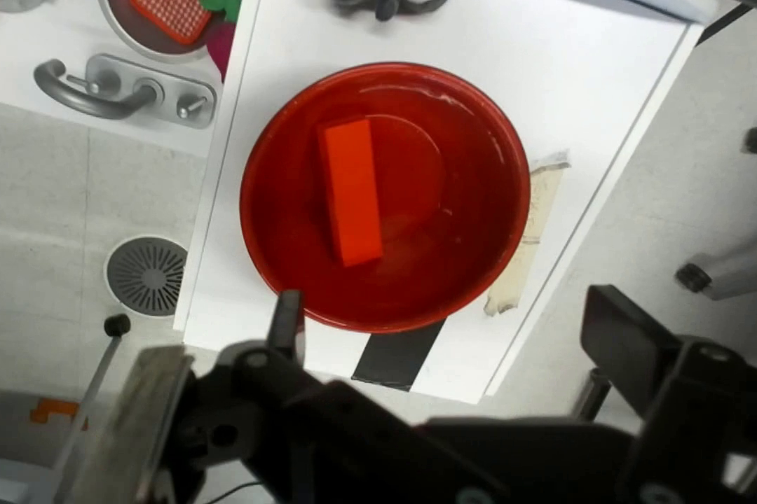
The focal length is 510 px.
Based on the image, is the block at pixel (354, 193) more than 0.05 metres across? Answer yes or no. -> No
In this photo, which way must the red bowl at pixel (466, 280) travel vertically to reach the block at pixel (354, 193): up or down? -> up
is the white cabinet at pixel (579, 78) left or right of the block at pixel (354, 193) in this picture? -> right
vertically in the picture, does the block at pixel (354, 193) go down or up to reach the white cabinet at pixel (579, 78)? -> up
